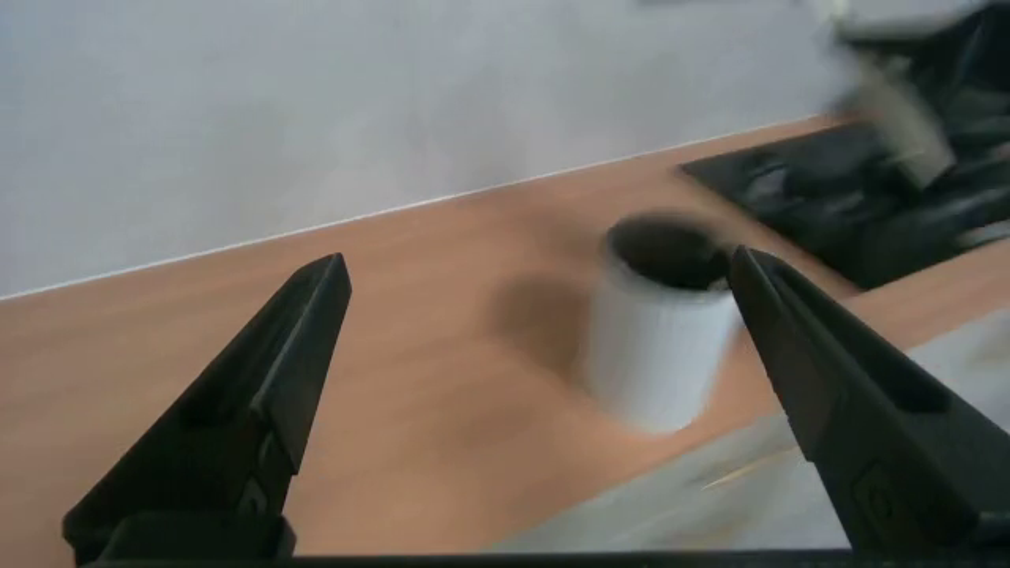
I'd like to know the width of the white cylindrical holder. (Unit: centimeters) 13.8
Depth to the white cylindrical holder, please. (Unit: centimeters) 47.3
From end to end, how long is the white cylindrical holder? (Unit: centimeters) 23.5
